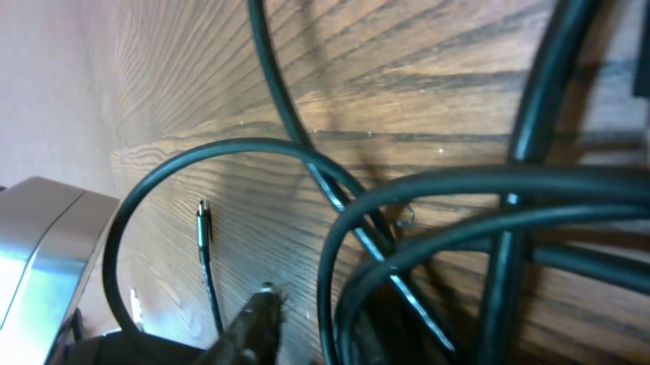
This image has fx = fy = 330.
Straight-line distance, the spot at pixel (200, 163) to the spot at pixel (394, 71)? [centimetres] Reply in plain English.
Straight-line distance, the spot at pixel (200, 163) to the spot at pixel (394, 71): 15.8 cm.
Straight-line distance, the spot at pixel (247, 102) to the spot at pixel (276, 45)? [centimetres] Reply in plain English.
Straight-line distance, the spot at pixel (247, 102) to the spot at pixel (276, 45): 3.3 cm.
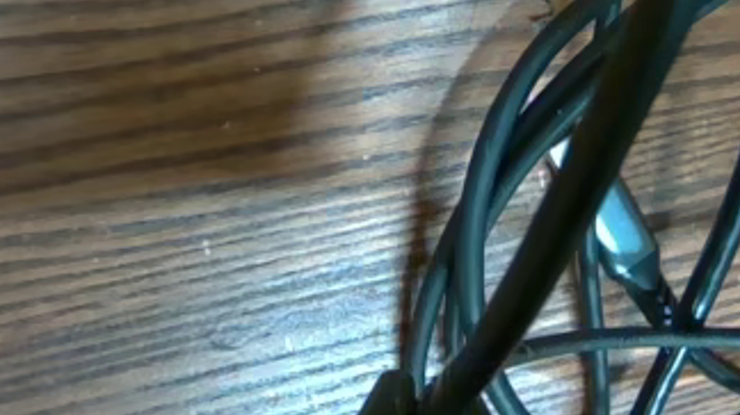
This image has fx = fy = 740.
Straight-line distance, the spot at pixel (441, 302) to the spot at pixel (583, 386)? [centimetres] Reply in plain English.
Straight-line distance, the spot at pixel (441, 302) to the spot at pixel (583, 386): 3.8 cm.
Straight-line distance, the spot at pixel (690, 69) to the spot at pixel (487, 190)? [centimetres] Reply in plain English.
Straight-line distance, the spot at pixel (690, 69) to the spot at pixel (487, 190): 4.9 cm.
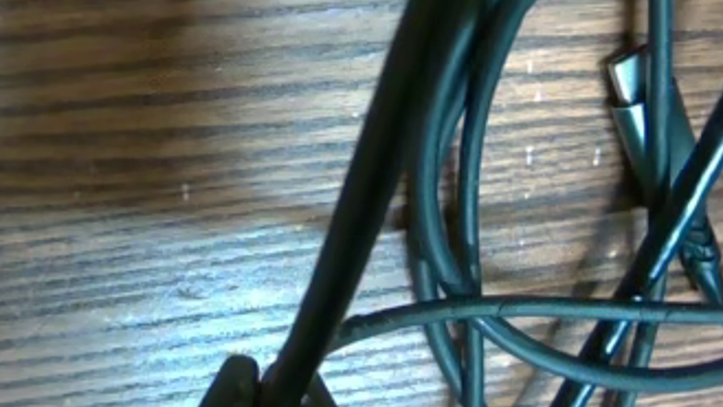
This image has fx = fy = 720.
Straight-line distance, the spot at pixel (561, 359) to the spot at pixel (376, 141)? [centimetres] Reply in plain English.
Straight-line distance, the spot at pixel (561, 359) to the spot at pixel (376, 141): 5.2 cm.
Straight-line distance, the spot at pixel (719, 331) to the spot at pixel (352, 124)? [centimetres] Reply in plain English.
Straight-line distance, the spot at pixel (719, 331) to the spot at pixel (352, 124): 8.7 cm.
